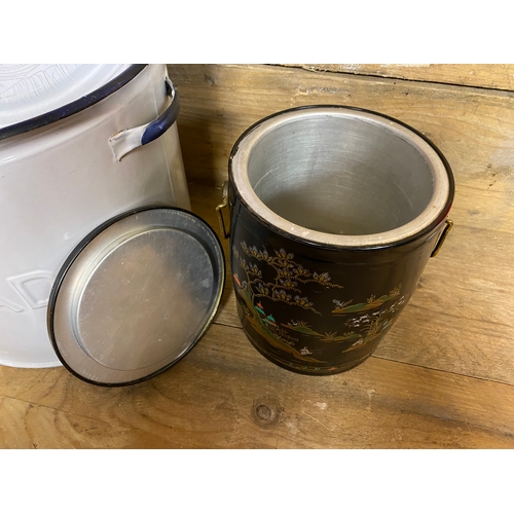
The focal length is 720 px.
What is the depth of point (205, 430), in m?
0.654
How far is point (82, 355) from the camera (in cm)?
63.4
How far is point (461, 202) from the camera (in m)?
0.795
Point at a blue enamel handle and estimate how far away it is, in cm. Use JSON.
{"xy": [146, 130], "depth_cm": 57.6}
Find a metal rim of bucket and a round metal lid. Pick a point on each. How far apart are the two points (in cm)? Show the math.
Metal rim of bucket: pixel (345, 241), depth ≈ 53.9 cm
Round metal lid: pixel (137, 296), depth ≈ 63.9 cm
Difference in the image plane ≈ 18.0 cm
Depth difference = 63.9 − 53.9 = 10.0 cm
Distance = √(difference in the image plane² + depth difference²) = √(18.0² + 10.0²) = 20.6 cm
